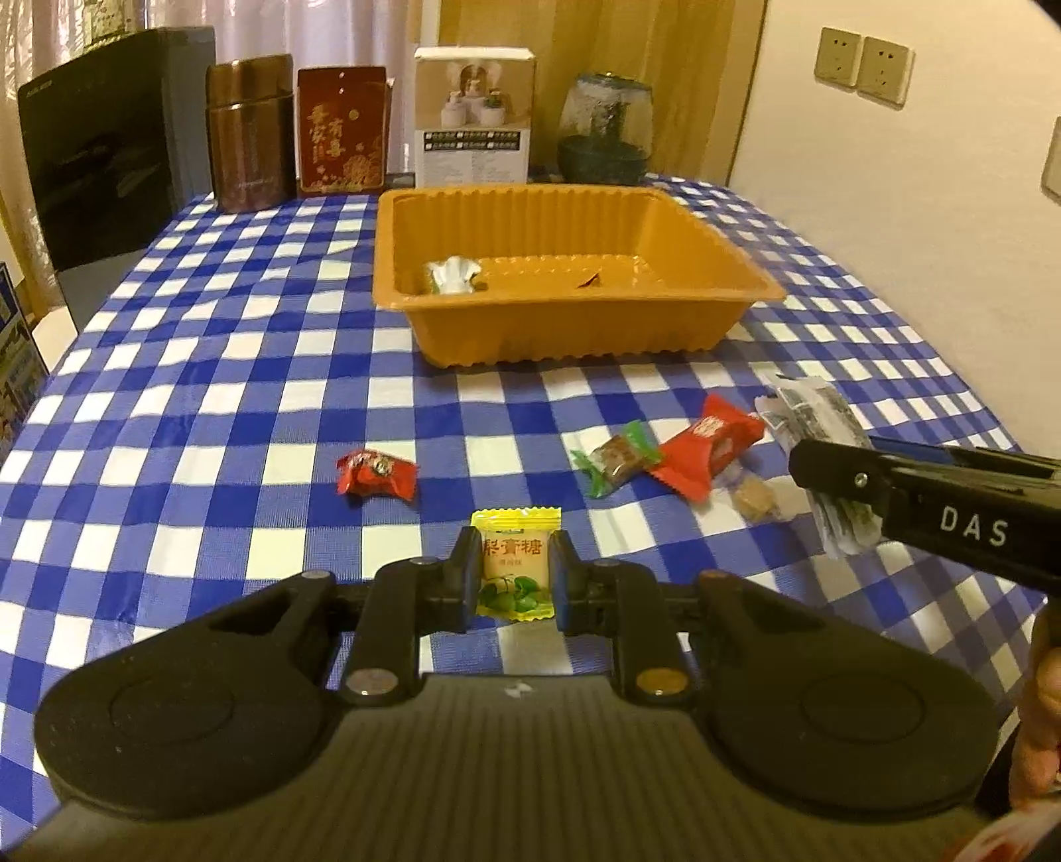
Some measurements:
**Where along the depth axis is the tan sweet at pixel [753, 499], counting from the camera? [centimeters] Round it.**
24 cm

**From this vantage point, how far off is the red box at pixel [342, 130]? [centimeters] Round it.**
49 cm

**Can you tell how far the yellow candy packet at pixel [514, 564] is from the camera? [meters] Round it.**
0.14 m

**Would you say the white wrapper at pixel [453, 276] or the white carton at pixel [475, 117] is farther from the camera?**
the white carton

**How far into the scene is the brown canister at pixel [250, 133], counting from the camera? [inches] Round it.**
18 in

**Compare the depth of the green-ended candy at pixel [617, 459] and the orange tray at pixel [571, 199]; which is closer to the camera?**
the green-ended candy

